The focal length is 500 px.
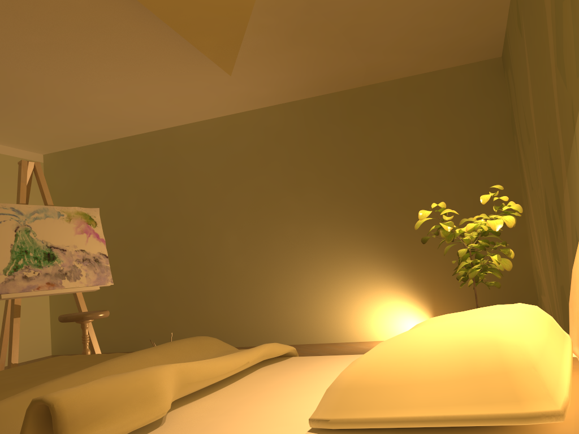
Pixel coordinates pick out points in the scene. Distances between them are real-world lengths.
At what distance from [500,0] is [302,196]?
2.37 metres

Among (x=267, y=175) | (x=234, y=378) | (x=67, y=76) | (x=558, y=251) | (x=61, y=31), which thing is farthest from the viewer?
(x=267, y=175)

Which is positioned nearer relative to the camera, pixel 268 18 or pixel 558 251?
pixel 558 251

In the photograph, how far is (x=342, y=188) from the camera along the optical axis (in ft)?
15.8

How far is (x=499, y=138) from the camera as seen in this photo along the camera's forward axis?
4.36 meters

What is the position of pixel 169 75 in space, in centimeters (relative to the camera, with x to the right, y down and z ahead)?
(-98, -117, 413)

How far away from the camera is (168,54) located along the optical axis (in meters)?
3.75

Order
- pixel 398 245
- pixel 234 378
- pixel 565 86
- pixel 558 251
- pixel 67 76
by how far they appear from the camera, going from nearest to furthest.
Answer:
pixel 234 378
pixel 565 86
pixel 558 251
pixel 67 76
pixel 398 245

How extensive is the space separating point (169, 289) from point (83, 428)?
176 inches

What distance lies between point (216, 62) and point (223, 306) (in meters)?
2.64

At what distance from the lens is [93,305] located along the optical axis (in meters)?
5.71

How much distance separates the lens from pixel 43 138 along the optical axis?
549 centimetres

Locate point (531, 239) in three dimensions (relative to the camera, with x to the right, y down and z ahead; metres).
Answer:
(1.94, 0.18, 4.03)

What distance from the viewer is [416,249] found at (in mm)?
4532

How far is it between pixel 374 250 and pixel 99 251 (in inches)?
97.3

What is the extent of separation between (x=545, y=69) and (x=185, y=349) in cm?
219

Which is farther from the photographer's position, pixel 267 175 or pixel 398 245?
pixel 267 175

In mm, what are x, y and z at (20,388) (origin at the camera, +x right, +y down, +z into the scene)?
(-846, 539, 1574)

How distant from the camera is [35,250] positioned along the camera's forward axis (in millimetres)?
3946

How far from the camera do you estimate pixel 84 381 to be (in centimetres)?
135

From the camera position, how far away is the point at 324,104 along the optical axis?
4.93 m

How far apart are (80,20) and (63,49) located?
1.49 ft

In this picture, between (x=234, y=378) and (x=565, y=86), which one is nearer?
(x=234, y=378)
